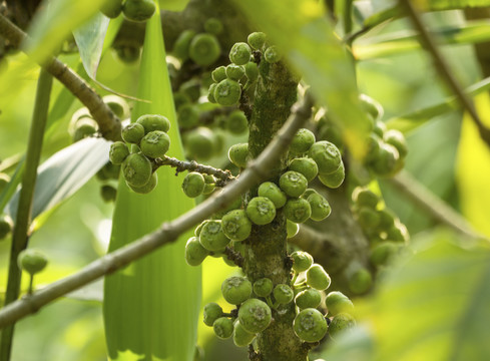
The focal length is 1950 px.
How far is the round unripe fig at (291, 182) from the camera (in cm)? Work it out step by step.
Edges: (278, 184), (307, 184)
Physical size ≈ 2.2 cm
Size in the image = 307 - 278 = 29 px
Distance = focal length × physical size / size in the image = 1950 × 2.2 / 29 = 147.9 cm
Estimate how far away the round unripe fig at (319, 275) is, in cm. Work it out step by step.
Edges: (318, 264), (318, 290)
Physical size ≈ 2.0 cm
Size in the image = 290 - 264 = 26 px
Distance = focal length × physical size / size in the image = 1950 × 2.0 / 26 = 150.0 cm
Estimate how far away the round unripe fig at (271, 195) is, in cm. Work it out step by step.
Edges: (259, 185), (285, 203)
Physical size ≈ 2.4 cm
Size in the image = √((285 - 259)² + (203 - 185)²) = 32 px
Distance = focal length × physical size / size in the image = 1950 × 2.4 / 32 = 146.2 cm
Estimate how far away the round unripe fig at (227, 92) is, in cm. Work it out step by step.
Edges: (227, 78), (227, 106)
Physical size ≈ 2.2 cm
Size in the image = 106 - 78 = 28 px
Distance = focal length × physical size / size in the image = 1950 × 2.2 / 28 = 153.2 cm
